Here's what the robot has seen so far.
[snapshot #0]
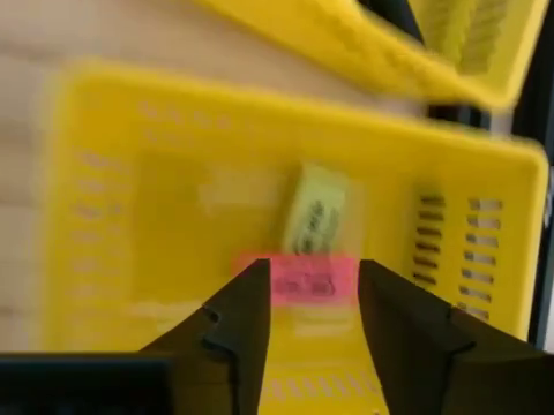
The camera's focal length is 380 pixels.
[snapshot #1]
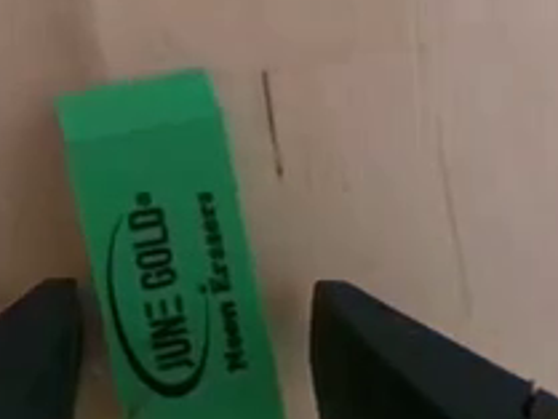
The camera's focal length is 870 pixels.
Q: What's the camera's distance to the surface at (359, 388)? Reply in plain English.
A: Roughly 94 millimetres.
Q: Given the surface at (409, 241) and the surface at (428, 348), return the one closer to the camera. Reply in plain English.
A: Pretty sure it's the surface at (428, 348).
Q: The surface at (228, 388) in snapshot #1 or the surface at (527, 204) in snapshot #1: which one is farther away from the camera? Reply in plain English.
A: The surface at (527, 204) in snapshot #1 is the farther one.
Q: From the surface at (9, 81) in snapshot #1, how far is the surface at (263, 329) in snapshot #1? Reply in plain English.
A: They're about 43 millimetres apart.
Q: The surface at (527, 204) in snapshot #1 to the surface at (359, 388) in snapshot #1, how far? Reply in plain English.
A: 42 millimetres or so.
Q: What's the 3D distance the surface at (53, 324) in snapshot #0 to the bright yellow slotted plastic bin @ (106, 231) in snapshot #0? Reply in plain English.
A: About 36 millimetres.
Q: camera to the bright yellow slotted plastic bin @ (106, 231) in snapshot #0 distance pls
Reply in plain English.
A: It's 118 millimetres away.
